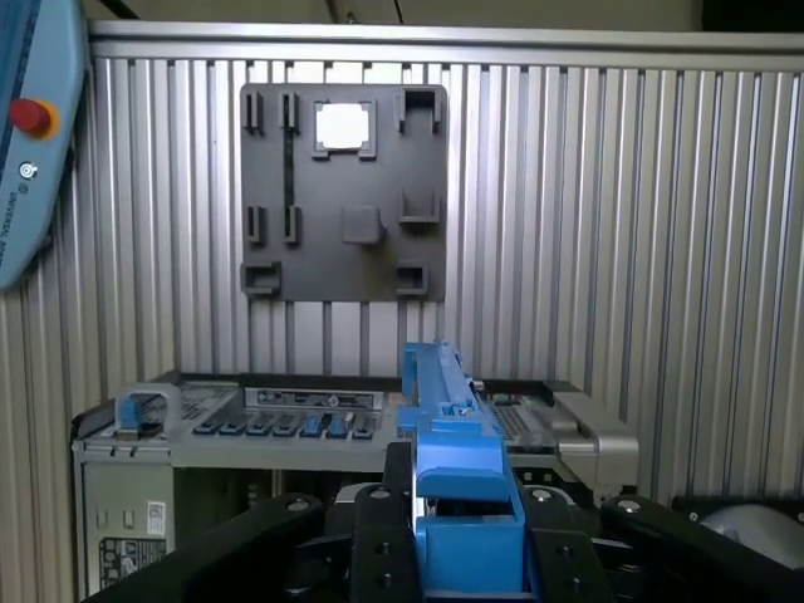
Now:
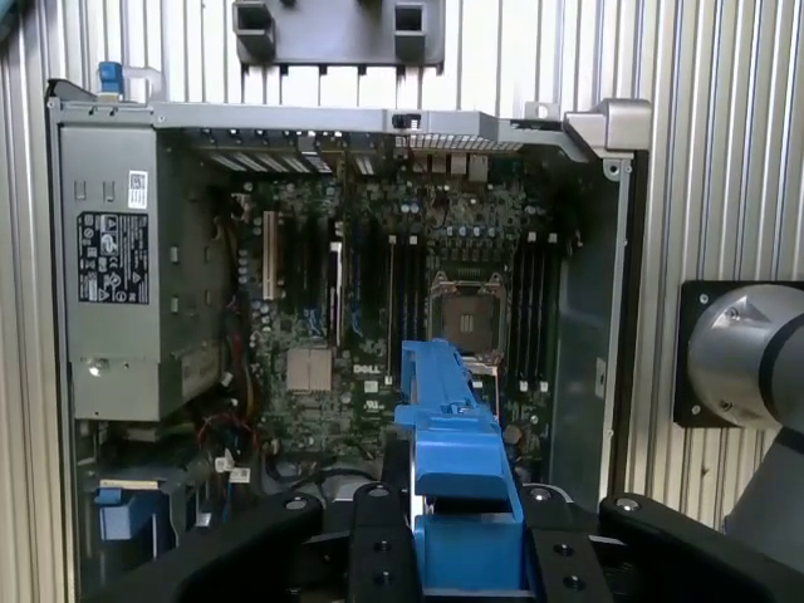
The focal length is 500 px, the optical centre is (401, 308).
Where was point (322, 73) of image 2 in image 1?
[326, 306]
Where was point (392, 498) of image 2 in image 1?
on the gripper
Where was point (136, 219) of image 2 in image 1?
[155, 544]
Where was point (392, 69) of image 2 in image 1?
[394, 305]
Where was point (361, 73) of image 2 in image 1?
[363, 306]
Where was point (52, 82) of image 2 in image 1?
[74, 424]
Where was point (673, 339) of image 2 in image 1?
hidden
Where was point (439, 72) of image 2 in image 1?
[440, 307]
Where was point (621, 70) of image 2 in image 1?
[616, 303]
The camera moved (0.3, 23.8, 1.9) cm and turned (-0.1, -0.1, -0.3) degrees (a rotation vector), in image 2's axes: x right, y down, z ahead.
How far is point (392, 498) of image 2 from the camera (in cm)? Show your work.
Match in image 1: it moves with the camera, so can't triangulate
Estimated depth ≈ 11.2 cm
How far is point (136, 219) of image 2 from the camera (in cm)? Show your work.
Match in image 1: (155, 544)
Lens distortion: small
With the camera's turn undone = (155, 544) rotated by (0.1, 0.1, 0.3) degrees = (155, 541)
Parallax in y = 541 - 219 = 322 px
Pixels from centre = 541 - 308 = 233 px
Depth = (focal length · move down - pixels from centre · move ahead) / parallax = (500 · 23.8 - 233 · 1.9) / 322 = (11900 - 442.7) / 322 = 11457.3 / 322 = 35.6 cm
